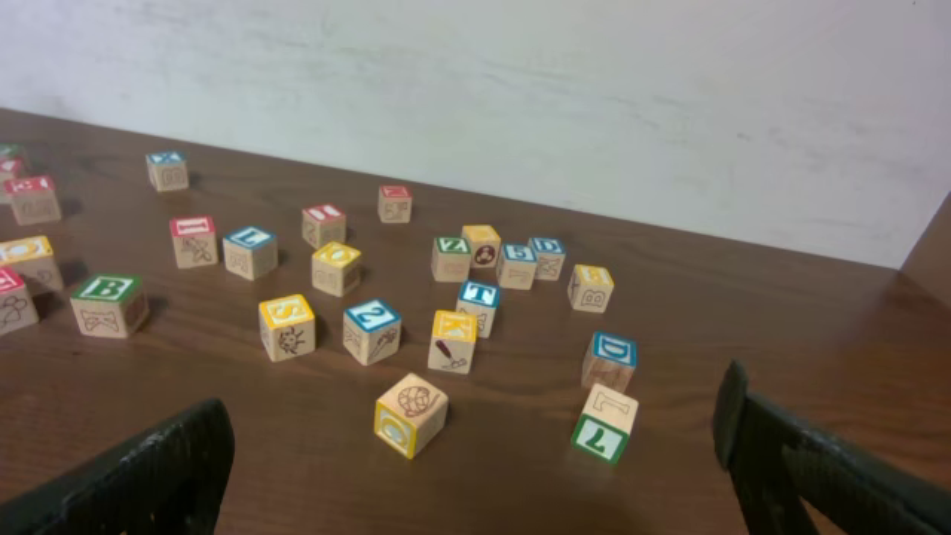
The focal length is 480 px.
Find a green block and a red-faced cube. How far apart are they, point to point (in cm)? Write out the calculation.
Green block: pixel (599, 439), depth: about 29.3 cm
Red-faced cube: pixel (31, 192), depth: about 39.6 cm
Difference across the image: about 47.3 cm
Depth difference = 39.6 - 29.3 = 10.3 cm
Distance = sqrt(difference across the image^2 + depth difference^2) = sqrt(47.3^2 + 10.3^2) = 48.4 cm
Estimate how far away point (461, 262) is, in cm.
43.0
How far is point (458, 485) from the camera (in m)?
0.27
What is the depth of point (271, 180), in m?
0.55
